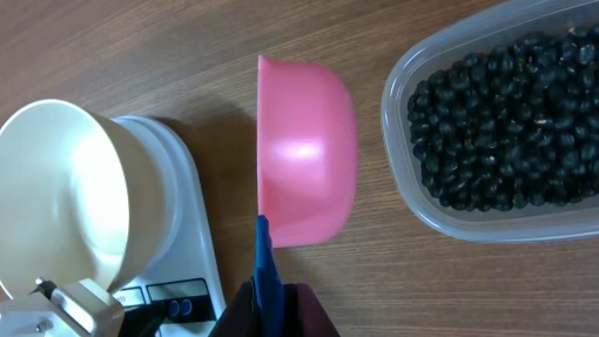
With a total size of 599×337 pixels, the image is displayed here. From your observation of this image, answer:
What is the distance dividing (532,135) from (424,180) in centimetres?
6.0

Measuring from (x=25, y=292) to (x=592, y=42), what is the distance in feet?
1.393

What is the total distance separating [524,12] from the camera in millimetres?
195

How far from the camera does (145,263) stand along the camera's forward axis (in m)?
0.292

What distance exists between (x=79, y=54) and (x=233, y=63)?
198 millimetres

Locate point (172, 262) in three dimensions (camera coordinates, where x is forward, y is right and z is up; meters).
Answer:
(0.330, -0.113, -0.083)

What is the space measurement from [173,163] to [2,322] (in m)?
0.159

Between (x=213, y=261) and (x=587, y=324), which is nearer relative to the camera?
(x=587, y=324)

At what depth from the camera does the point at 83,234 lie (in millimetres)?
346

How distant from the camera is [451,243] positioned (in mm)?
277

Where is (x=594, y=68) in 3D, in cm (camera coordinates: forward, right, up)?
(20.7, 15.5, 5.3)

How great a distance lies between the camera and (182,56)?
0.355 metres

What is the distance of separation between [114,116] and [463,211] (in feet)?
1.108

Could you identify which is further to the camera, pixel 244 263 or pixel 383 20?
pixel 244 263

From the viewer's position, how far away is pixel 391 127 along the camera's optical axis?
21.9cm

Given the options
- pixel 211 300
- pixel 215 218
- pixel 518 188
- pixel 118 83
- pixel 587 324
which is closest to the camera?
pixel 518 188

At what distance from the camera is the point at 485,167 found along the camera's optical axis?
0.221 meters

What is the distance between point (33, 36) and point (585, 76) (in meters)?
0.528

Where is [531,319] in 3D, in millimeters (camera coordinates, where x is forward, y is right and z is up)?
(261, 153, -100)

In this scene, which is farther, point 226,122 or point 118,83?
point 118,83

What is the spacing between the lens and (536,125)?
207 mm

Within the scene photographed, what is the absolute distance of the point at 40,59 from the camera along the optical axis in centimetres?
42.4

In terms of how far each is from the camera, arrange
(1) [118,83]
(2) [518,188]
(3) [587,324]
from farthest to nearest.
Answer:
(1) [118,83]
(3) [587,324]
(2) [518,188]
